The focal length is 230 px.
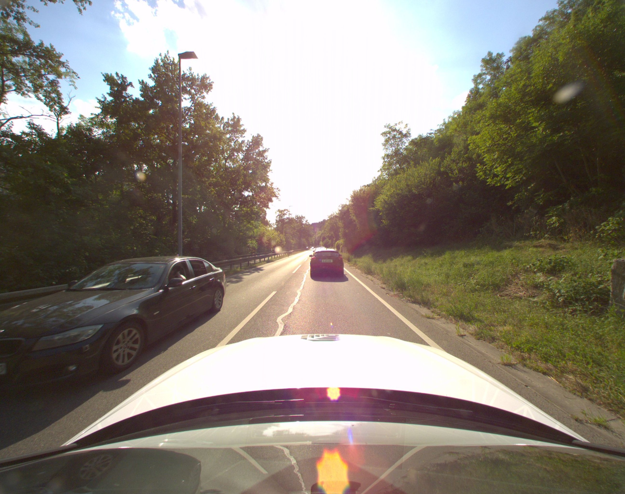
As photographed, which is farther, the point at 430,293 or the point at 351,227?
the point at 351,227

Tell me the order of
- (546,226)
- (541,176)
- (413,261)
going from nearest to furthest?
(546,226) → (541,176) → (413,261)

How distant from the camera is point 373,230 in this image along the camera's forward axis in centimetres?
2447

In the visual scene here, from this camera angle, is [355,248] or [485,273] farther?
[355,248]

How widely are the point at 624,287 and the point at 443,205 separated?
36.1 ft

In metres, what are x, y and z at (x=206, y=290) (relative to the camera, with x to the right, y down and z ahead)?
(-2.51, 1.01, 5.31)

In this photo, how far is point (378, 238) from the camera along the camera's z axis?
23.1 meters

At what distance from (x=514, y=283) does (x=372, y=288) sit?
3952 millimetres

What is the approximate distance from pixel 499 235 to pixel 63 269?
1670cm

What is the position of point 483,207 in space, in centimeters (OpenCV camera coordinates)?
(876, -199, 1229)

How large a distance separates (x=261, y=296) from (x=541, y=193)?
37.3 ft

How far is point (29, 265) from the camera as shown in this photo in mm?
7971

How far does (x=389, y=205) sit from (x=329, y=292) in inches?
482

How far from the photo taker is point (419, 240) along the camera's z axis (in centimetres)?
1751

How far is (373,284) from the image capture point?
9.40m

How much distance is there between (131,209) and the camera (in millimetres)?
15046

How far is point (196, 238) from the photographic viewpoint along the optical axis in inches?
702

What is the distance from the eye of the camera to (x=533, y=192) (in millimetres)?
9183

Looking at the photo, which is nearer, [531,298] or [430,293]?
[531,298]

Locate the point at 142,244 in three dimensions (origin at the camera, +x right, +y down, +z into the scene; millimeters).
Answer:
(-9532, -33, 12766)

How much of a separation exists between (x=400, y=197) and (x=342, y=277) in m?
9.58

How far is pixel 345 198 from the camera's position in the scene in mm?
27257

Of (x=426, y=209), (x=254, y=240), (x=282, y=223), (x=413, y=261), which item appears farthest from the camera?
(x=282, y=223)
